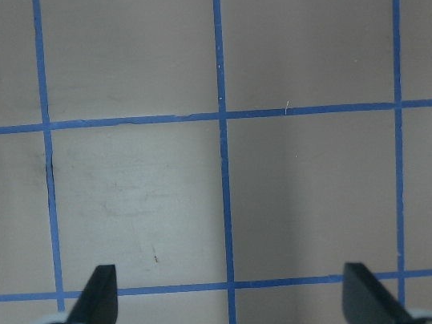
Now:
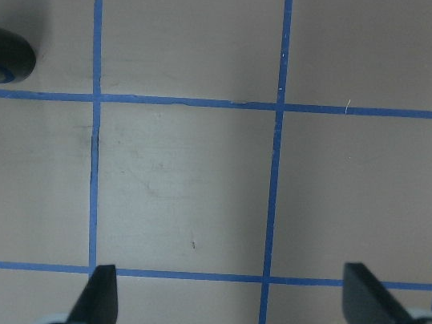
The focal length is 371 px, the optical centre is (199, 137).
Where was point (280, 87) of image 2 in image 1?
[220, 97]
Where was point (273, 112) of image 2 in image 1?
[216, 121]
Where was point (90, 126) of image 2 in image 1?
[43, 154]
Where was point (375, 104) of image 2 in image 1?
[313, 103]
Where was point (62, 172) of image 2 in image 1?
[21, 202]
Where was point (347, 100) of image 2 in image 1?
[286, 102]
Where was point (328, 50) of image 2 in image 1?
[260, 57]
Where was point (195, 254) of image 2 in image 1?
[159, 268]
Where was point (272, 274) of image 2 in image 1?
[236, 279]
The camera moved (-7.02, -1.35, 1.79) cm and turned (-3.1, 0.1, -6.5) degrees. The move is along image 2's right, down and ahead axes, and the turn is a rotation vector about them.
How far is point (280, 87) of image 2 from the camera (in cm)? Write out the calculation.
Match in image 1: (220, 97)
Lens distortion: small
Corrected for the turn = (220, 97) rotated by (3.1, -0.1, 6.5) degrees = (225, 79)
Disparity in x = 225 - 280 = -55 px
Pixels from centre = 225 - 199 = 26 px
Depth = (focal length * move right - pixels from centre * move ahead) / disparity = (371 * (-7.02) - 26 * 1.79) / (-55) = (-2604.42 - 46.54) / (-55) = -2650.96 / (-55) = 48.2 cm
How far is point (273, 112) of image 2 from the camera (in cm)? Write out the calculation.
Match in image 1: (216, 121)
Lens distortion: small
Corrected for the turn = (216, 121) rotated by (3.1, -0.1, 6.5) degrees = (218, 103)
Disparity in x = 218 - 273 = -55 px
Pixels from centre = 218 - 199 = 19 px
Depth = (focal length * move right - pixels from centre * move ahead) / disparity = (371 * (-7.02) - 19 * 1.79) / (-55) = (-2604.42 - 34.01) / (-55) = -2638.43 / (-55) = 48.0 cm
